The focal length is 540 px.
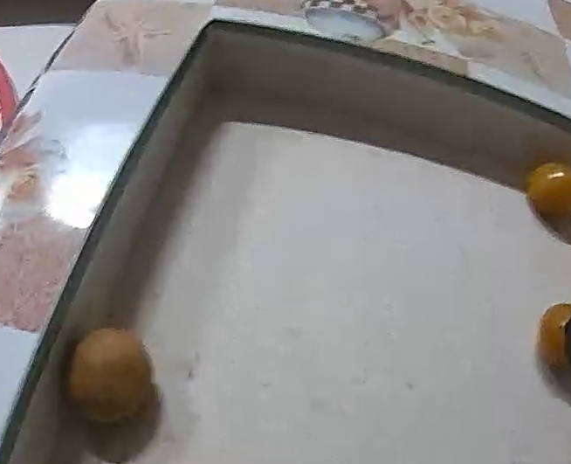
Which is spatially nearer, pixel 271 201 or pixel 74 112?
pixel 271 201

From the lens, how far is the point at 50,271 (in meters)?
0.175

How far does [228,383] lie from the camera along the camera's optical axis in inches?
6.02

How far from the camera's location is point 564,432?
0.509ft

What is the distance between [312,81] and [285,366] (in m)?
0.118

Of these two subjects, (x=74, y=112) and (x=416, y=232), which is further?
(x=74, y=112)

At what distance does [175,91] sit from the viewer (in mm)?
187

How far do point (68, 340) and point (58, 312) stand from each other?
0.011 m

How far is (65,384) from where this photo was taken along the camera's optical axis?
13.4 centimetres

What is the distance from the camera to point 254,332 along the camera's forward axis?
0.536 ft

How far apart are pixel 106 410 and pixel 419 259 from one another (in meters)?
0.115

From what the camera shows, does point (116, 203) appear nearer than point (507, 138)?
Yes

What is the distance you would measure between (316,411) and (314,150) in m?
0.103

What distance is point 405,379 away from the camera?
0.159m

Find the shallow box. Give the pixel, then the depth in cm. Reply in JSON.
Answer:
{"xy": [140, 134], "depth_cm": 16.6}

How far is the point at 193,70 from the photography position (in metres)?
0.202

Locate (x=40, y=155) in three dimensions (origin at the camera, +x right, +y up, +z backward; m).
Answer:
(-0.097, 0.036, -0.204)

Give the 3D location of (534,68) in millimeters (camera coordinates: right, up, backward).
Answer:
(137, 98, -270)

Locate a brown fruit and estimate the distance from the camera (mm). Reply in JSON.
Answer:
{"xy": [111, 376], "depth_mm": 132}
